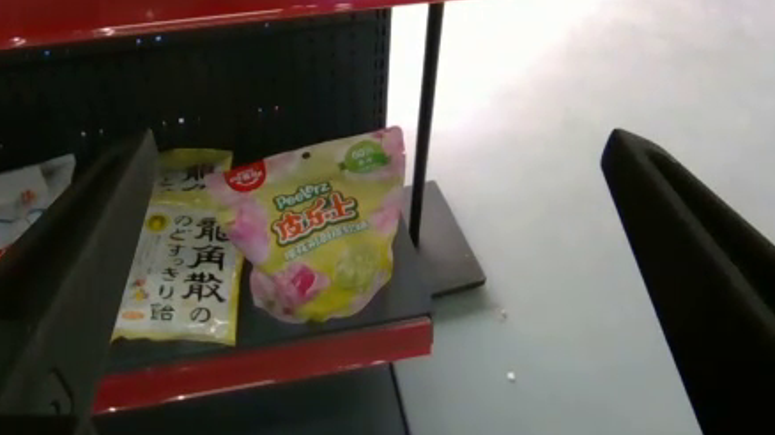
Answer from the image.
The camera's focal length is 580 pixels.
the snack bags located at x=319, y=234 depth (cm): 54.3
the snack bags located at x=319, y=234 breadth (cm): 15.5
